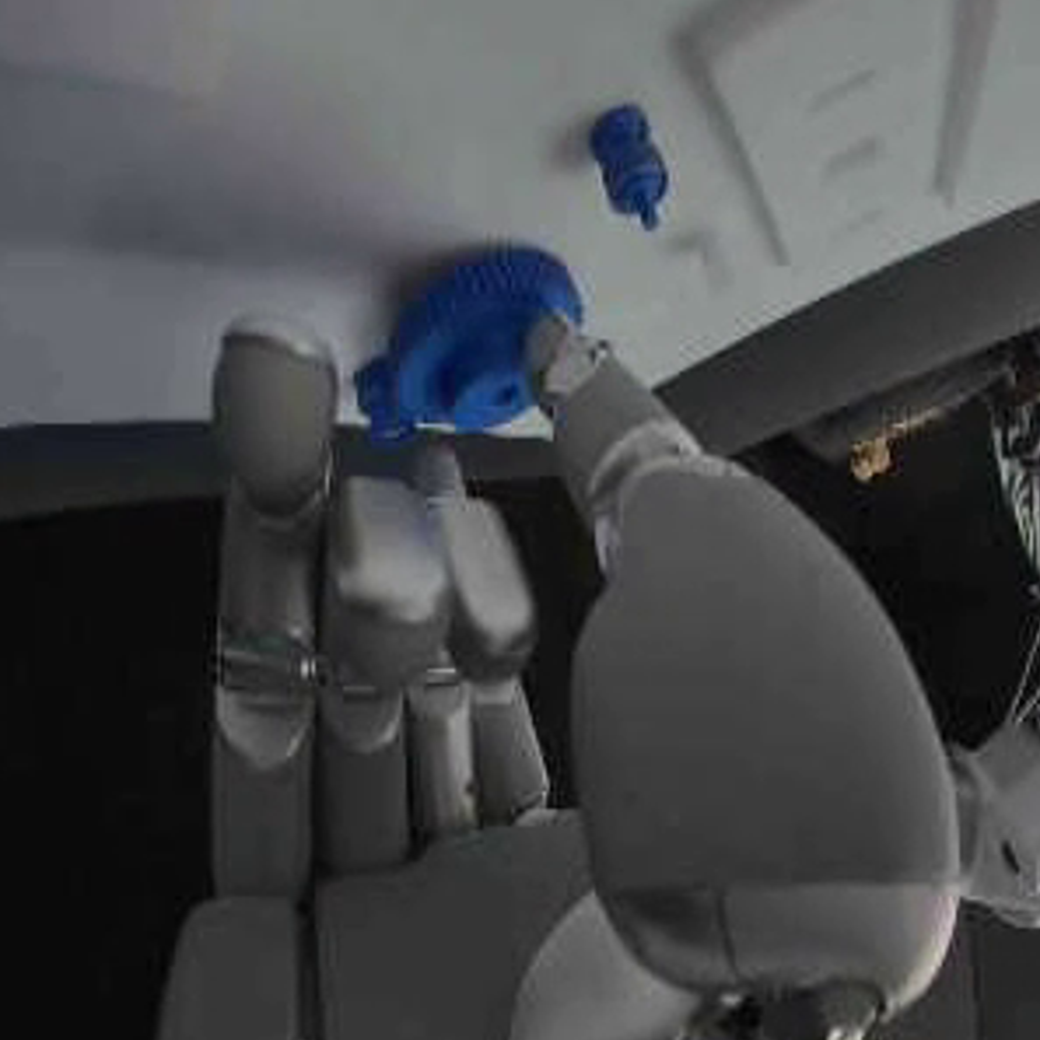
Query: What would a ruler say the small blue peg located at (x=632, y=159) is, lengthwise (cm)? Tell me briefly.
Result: It comes to about 2.3 centimetres.
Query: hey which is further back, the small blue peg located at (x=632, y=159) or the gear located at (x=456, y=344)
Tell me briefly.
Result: The gear is the more distant one.
